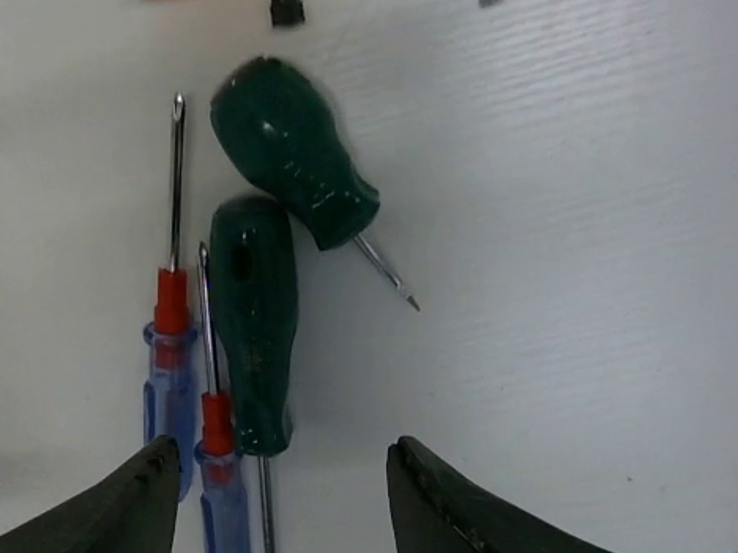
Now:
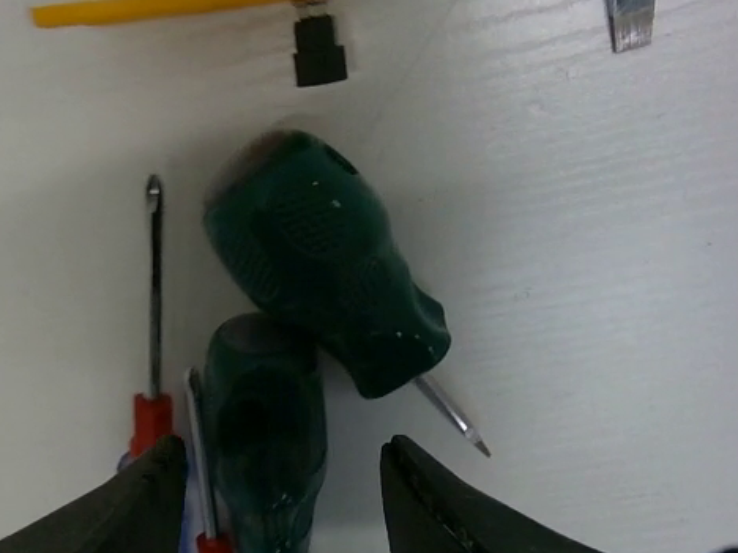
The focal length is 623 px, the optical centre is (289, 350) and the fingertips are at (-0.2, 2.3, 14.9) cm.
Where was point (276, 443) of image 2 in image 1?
[260, 296]
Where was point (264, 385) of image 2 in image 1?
[251, 249]
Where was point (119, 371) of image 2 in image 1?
[148, 251]
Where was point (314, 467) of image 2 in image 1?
[288, 315]
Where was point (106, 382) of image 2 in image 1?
[139, 261]
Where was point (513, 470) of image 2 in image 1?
[440, 325]
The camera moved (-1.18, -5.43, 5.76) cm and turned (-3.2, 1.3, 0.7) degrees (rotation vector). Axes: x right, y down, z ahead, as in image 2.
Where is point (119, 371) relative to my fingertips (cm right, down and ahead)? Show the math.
In image 1: (148, 251)
Lens distortion: small
Corrected for the turn = (148, 251) rotated by (3.2, -1.3, -0.7) degrees = (130, 216)
Disparity in y = 216 - 371 = -155 px
Pixels from centre = 216 - 350 = -134 px
Depth = (focal length * move down - pixels from centre * move ahead) / disparity = (623 * (-5.43) - (-134) * 5.76) / (-155) = (-3382.89 - (-771.84)) / (-155) = -2611.05 / (-155) = 16.8 cm
Right of the camera = (x - centre x) * depth / focal length = (119 - 289) * 16.8 / 623 = -4.6 cm
Down from the camera = (y - centre y) * depth / focal length = (371 - 350) * 16.8 / 623 = 0.6 cm
From the fingertips = (right, down, depth) - fingertips = (-4.6, 0.6, 16.8) - (-0.2, 2.3, 14.9) = (-4.4, -1.7, 1.9) cm
Between the fingers? no
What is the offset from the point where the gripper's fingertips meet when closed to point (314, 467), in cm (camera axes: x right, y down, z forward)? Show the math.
In image 1: (288, 315)
Lens distortion: small
Corrected for the turn = (288, 315) rotated by (3.2, -1.3, -0.7) degrees = (273, 280)
Disparity in y = 280 - 467 = -187 px
Pixels from centre = 280 - 350 = -70 px
Depth = (focal length * move down - pixels from centre * move ahead) / disparity = (623 * (-5.43) - (-70) * 5.76) / (-187) = (-3382.89 - (-403.2)) / (-187) = -2979.69 / (-187) = 15.9 cm
Right of the camera = (x - centre x) * depth / focal length = (314 - 289) * 15.9 / 623 = 0.6 cm
Down from the camera = (y - centre y) * depth / focal length = (467 - 350) * 15.9 / 623 = 3.0 cm
From the fingertips = (right, down, depth) - fingertips = (0.6, 3.0, 15.9) - (-0.2, 2.3, 14.9) = (0.8, 0.7, 1.0) cm
Between the fingers? maybe
